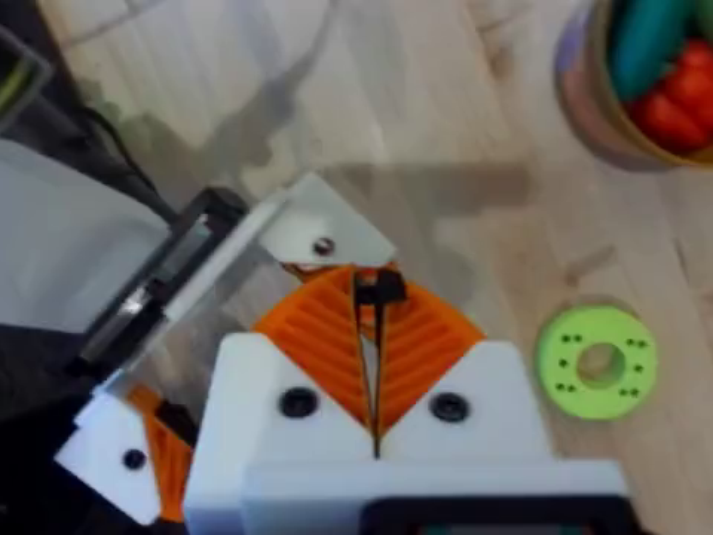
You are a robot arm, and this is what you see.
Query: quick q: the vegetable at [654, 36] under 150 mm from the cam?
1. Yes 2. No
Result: 2
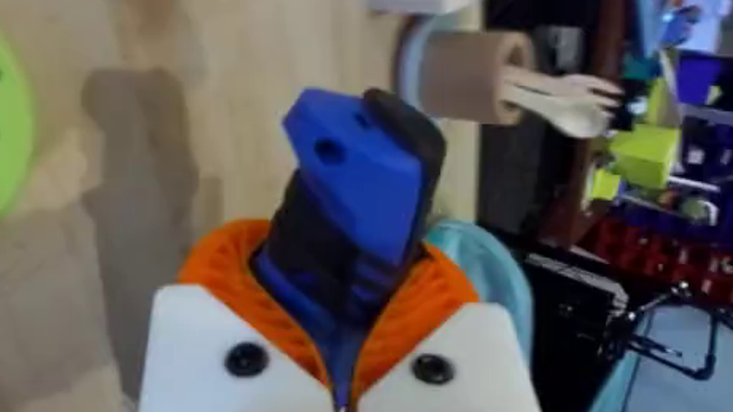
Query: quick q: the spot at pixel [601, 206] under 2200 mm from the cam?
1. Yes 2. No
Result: 1
